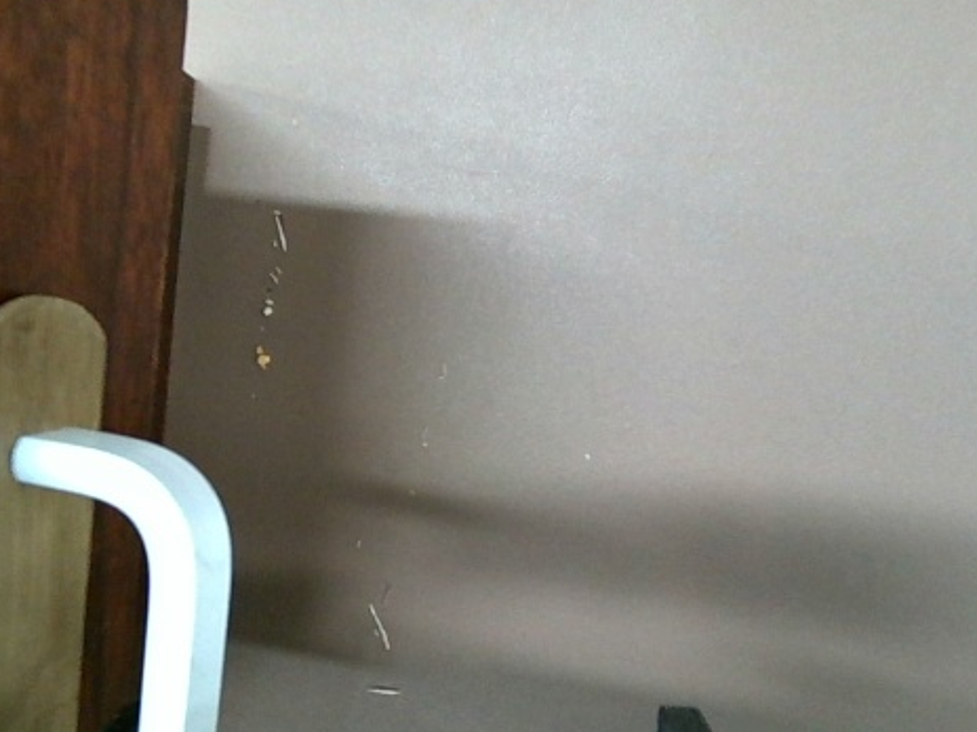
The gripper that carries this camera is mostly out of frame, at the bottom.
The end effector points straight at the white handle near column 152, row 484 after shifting 39 mm left and 54 mm up.
